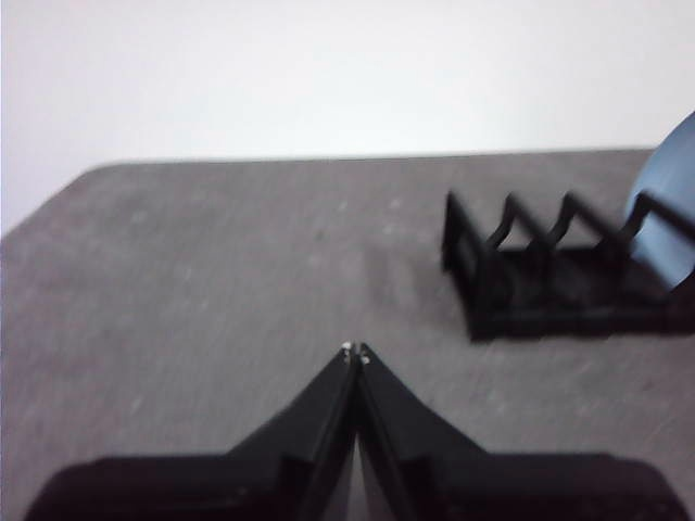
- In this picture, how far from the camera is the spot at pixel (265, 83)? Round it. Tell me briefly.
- The estimated depth of the spot at pixel (265, 83) from the camera is 0.72 m.
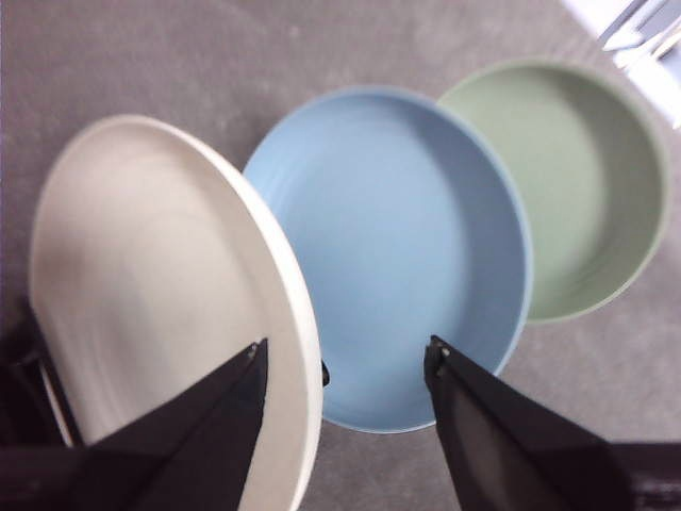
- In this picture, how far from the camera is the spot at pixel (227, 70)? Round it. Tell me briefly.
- The estimated depth of the spot at pixel (227, 70) from the camera is 0.46 m.
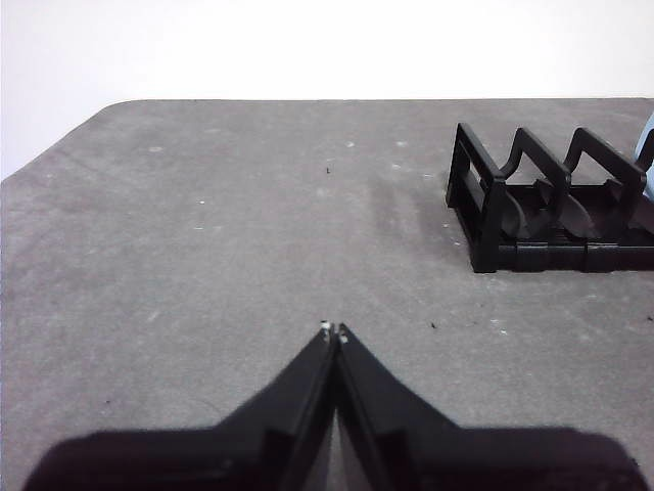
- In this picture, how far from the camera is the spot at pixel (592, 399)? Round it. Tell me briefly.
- The estimated depth of the spot at pixel (592, 399) from the camera is 0.26 m.
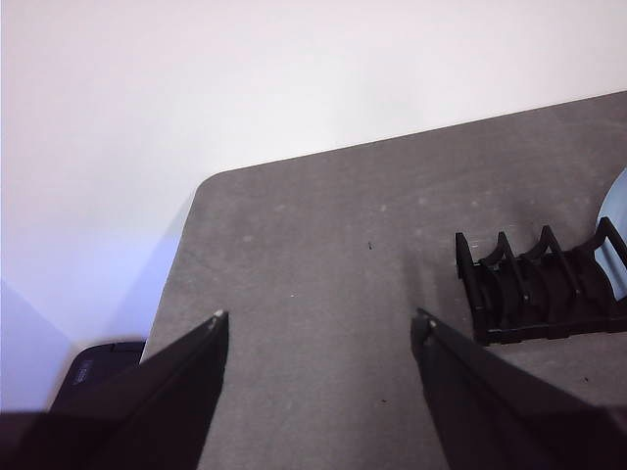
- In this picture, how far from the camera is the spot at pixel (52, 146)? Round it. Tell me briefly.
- The estimated depth of the spot at pixel (52, 146) from the camera is 0.88 m.
